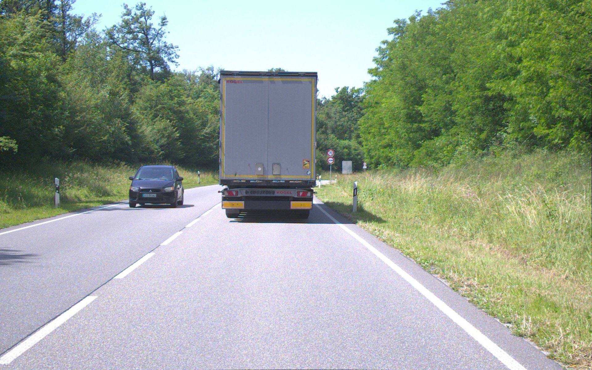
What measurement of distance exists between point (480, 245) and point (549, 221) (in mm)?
1719

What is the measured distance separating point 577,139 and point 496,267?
58.8ft

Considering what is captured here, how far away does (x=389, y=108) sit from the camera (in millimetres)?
76034

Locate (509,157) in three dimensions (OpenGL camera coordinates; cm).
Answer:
(865, 94, -4242)

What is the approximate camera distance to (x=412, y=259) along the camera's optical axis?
679 inches

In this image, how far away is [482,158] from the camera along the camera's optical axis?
1887 inches

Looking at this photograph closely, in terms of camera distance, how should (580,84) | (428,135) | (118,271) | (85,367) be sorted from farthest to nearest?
1. (428,135)
2. (580,84)
3. (118,271)
4. (85,367)

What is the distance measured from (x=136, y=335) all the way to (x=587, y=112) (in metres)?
21.3

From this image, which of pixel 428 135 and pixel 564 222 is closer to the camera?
pixel 564 222

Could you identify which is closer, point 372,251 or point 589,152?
point 372,251

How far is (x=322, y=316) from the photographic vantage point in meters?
10.6

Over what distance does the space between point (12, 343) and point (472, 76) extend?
40.1m

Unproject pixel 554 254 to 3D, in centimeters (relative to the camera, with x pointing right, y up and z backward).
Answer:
(394, -110, -1599)

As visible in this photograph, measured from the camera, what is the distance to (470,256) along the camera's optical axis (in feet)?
58.0

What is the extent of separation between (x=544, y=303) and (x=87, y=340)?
5117mm

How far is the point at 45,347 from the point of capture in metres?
8.64

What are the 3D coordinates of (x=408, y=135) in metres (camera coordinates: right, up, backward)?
(6.92, 2.76, -63.74)

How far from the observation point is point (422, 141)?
2416 inches

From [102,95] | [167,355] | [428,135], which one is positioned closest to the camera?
[167,355]

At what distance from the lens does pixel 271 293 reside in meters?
12.5

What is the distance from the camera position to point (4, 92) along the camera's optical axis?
157 ft

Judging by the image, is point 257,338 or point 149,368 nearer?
point 149,368

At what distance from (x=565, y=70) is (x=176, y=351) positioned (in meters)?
23.1
